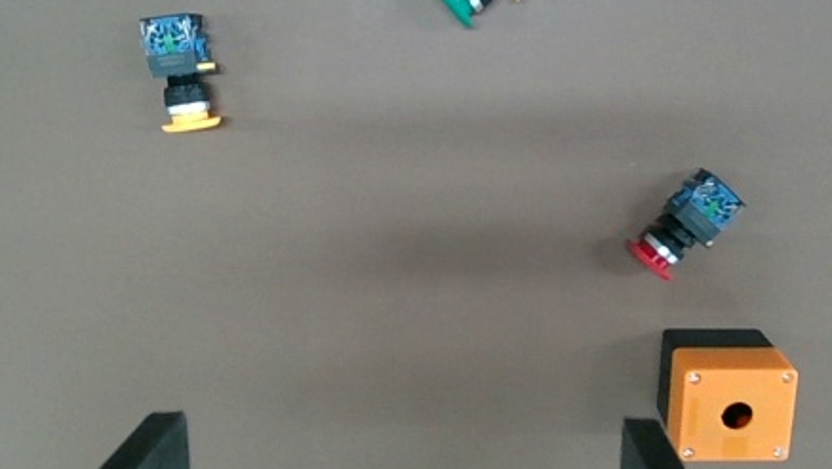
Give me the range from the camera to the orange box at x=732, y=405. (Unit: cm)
Its depth is about 52.3 centimeters.

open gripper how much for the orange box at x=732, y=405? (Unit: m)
roughly 0.085 meters

